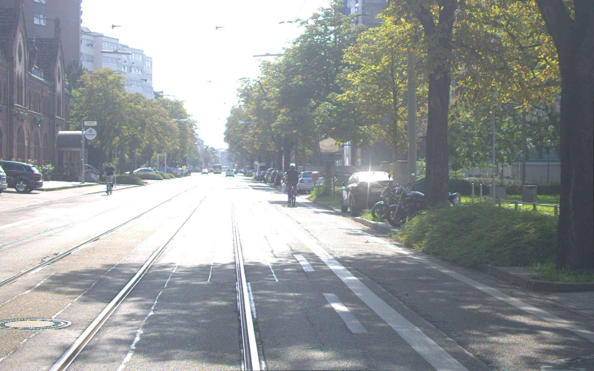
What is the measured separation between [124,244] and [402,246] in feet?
20.2

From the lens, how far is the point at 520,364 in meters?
8.58

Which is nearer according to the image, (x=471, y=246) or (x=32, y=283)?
(x=32, y=283)

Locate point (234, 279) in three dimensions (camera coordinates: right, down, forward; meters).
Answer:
(-0.87, 1.38, 15.08)

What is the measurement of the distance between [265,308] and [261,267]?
4.76 metres

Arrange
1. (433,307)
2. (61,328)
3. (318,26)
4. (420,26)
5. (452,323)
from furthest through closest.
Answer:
(318,26) > (420,26) > (433,307) > (452,323) > (61,328)

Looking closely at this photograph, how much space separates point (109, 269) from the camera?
15.9 metres

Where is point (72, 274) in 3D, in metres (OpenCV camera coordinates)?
(-3.20, 1.32, 15.21)

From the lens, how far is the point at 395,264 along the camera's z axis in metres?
17.9

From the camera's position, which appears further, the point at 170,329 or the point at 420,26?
the point at 420,26

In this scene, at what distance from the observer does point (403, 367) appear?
8280 millimetres

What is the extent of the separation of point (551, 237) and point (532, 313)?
17.6 ft

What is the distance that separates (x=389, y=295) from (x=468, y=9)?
1346 cm

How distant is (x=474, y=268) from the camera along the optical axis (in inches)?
709

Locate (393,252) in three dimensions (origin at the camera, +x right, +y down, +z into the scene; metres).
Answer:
(1.94, 1.40, 20.98)

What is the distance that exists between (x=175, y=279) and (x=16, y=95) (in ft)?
194

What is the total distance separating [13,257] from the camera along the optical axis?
59.0 feet

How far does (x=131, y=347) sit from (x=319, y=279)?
19.8ft

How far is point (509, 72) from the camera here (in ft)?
78.9

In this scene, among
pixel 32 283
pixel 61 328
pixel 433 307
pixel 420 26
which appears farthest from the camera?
pixel 420 26

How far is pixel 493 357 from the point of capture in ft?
28.9

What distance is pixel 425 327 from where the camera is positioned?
10.6 meters

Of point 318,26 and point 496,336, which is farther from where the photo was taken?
point 318,26
